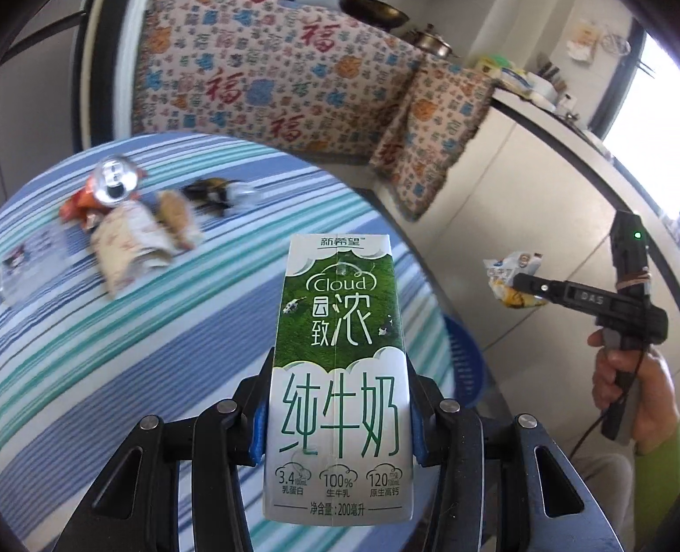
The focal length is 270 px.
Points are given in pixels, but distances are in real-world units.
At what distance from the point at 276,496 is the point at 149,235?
0.21 m

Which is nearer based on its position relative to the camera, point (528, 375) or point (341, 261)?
point (341, 261)

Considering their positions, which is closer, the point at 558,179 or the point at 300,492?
the point at 300,492

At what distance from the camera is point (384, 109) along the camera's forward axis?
2.913 feet

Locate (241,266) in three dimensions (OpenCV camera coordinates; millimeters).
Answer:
(-93, -10, 246)

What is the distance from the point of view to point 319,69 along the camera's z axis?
26.85 inches

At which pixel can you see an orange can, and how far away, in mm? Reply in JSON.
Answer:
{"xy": [112, 185], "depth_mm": 178}

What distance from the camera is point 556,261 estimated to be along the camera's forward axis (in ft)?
1.76

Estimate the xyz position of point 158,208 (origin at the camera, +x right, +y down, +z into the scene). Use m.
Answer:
(-0.208, -0.080, 0.254)

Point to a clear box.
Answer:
(27, 262)

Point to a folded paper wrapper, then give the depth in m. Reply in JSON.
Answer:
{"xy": [128, 244], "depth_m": 0.167}

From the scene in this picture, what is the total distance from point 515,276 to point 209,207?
0.33m

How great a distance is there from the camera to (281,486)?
62mm

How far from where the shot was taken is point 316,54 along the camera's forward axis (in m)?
0.64

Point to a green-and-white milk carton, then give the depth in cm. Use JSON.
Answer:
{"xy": [338, 345], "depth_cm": 9.2}

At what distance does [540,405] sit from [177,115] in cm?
139.5

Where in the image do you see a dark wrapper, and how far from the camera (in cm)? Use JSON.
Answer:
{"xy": [211, 194], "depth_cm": 27.0}

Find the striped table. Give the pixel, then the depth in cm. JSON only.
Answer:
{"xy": [119, 345], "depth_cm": 15.1}

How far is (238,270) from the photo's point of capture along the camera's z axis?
0.24m

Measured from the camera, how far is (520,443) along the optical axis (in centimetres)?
5.5

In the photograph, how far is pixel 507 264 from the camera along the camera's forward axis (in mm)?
228

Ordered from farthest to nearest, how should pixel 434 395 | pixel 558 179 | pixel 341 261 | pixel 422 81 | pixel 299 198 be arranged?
pixel 422 81, pixel 558 179, pixel 299 198, pixel 341 261, pixel 434 395

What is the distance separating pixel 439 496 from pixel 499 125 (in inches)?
35.42
